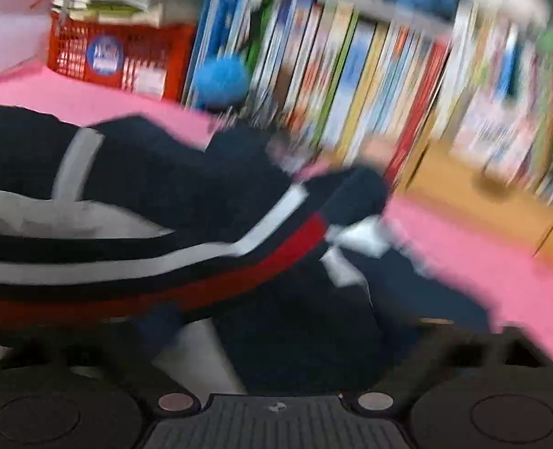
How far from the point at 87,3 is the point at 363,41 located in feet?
1.463

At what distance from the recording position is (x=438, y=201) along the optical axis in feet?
1.452

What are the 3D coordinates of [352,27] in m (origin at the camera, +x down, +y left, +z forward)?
(-0.281, -0.109, 0.421)

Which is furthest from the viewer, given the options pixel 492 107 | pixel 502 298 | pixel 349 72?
pixel 349 72

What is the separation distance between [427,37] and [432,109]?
104mm

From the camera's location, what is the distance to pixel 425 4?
37.4 centimetres

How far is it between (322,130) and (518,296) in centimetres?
36.5

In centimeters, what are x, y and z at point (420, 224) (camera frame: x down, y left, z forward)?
(0.0, -17.3, 38.6)

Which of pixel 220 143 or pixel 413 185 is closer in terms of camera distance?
pixel 220 143

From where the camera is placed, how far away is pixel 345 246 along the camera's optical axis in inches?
9.85

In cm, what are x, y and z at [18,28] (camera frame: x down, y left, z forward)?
(-37.7, 50.0, 43.2)

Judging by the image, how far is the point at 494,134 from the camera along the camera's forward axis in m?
0.382

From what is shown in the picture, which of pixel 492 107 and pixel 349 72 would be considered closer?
pixel 492 107

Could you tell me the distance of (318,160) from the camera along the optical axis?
454mm

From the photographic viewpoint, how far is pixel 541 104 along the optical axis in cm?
38.1

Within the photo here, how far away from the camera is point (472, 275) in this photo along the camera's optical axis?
32.6 centimetres

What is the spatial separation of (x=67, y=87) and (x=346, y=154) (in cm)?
47.0

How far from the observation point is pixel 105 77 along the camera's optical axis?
51.7 centimetres

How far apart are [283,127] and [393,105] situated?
168 millimetres

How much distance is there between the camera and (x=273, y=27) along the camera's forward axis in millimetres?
440

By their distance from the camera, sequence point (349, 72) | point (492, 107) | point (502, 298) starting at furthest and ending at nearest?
point (349, 72)
point (492, 107)
point (502, 298)

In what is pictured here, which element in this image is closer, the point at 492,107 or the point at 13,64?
the point at 492,107

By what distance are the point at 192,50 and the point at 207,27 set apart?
0.042 m
